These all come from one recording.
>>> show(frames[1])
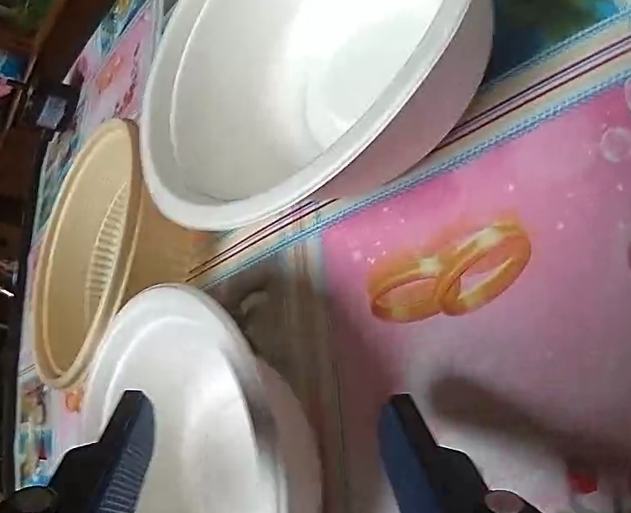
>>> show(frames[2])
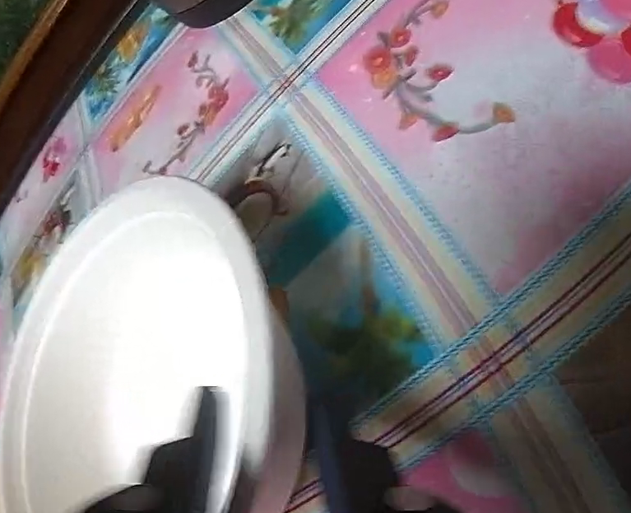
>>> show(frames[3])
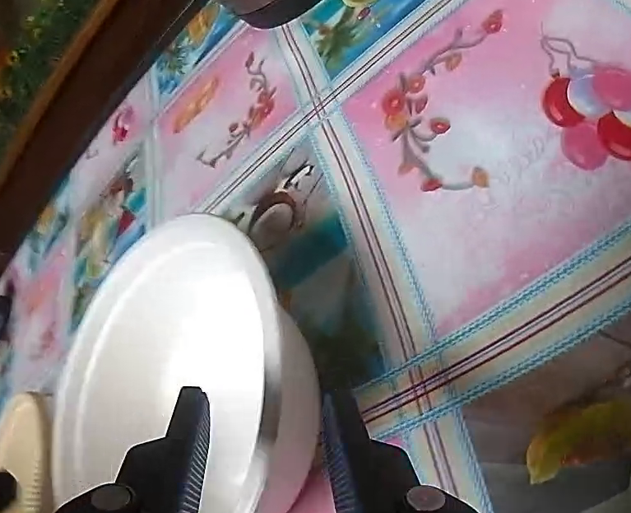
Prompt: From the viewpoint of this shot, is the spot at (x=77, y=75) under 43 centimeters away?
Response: No

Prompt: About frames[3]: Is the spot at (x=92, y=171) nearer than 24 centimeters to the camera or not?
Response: No

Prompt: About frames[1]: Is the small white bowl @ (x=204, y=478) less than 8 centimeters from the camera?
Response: No

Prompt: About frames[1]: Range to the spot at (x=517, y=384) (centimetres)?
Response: Approx. 11.6 centimeters

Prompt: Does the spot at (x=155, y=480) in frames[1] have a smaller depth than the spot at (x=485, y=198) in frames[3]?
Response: No

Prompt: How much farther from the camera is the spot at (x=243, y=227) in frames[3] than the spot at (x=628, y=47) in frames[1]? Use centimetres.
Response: 14.2 centimeters

